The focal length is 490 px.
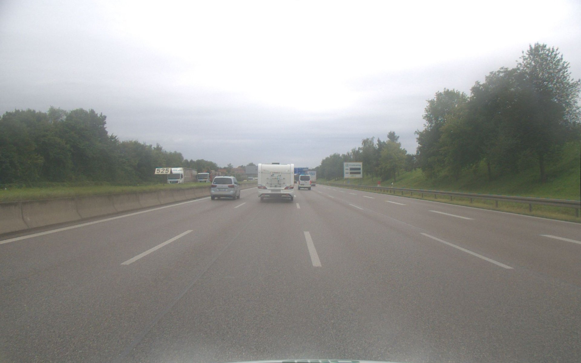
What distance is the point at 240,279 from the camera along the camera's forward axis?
24.4 ft

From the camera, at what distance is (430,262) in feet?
30.7

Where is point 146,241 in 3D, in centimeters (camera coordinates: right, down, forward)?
(-357, 144, 1172)

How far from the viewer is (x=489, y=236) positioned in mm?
13838

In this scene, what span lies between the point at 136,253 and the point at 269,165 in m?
22.1

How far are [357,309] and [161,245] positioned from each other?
6508mm

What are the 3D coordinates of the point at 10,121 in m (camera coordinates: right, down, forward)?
(-39.41, -7.55, 67.68)

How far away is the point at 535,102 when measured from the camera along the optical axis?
45.6 metres

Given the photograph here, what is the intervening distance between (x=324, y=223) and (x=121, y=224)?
6808 millimetres

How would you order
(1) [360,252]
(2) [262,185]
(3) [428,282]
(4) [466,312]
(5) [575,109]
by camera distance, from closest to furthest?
(4) [466,312] → (3) [428,282] → (1) [360,252] → (2) [262,185] → (5) [575,109]

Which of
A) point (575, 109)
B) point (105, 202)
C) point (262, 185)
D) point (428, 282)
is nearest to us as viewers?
point (428, 282)

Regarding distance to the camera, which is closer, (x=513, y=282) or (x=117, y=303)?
(x=117, y=303)

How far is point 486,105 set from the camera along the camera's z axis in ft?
190

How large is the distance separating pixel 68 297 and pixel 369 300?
3.83 m

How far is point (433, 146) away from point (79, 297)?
68.1 metres

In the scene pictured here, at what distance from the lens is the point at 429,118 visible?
234ft

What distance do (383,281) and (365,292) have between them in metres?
0.93

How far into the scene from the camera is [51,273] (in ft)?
25.6

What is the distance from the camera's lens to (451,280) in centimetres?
756

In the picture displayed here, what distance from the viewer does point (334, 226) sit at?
16410 mm

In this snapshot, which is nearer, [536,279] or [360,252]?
[536,279]

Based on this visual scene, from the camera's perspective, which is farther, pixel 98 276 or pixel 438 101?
pixel 438 101

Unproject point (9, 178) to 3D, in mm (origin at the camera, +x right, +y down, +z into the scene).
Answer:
(-38867, 49, 66381)
